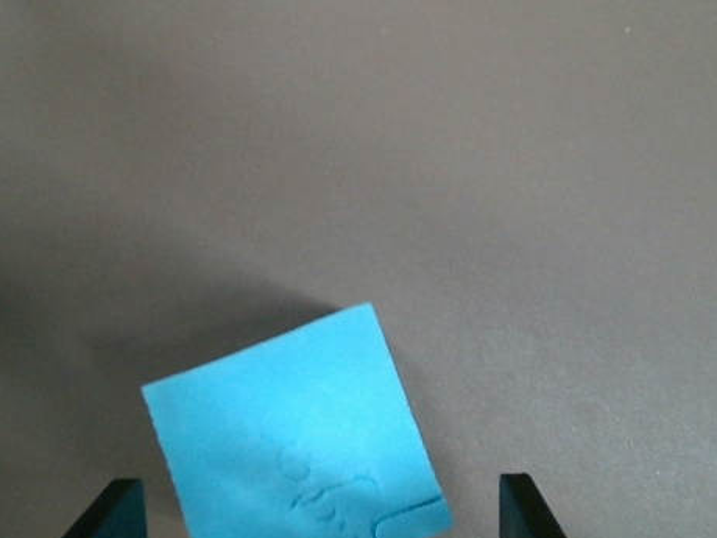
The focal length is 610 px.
Input: How far is the spot at pixel x=540, y=187 from me, looking through this camera in mm? No need to be exact.
Output: 220
Input: the camera and the spot at pixel x=376, y=94 less than 500 millimeters apart? Return a boolean.
Output: true
Input: distance camera the spot at pixel x=134, y=228
Answer in mm. No need to be exact.
Output: 214
